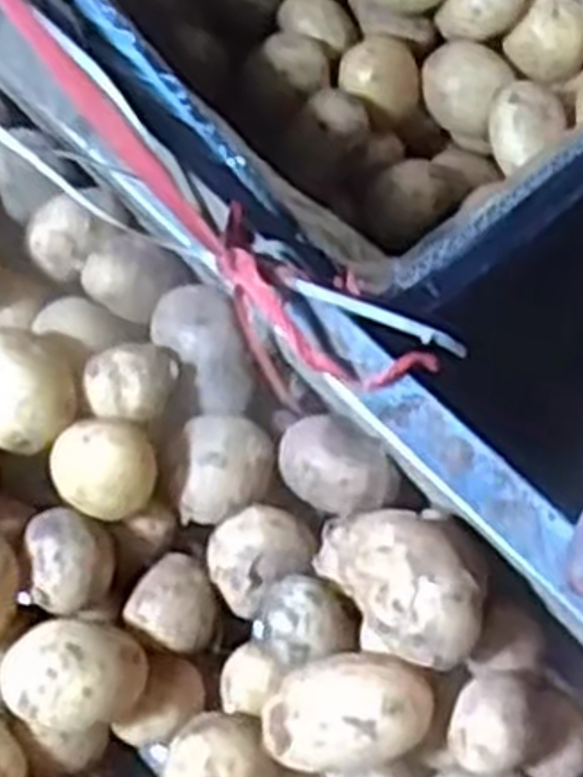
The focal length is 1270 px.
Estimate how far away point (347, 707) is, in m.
0.444
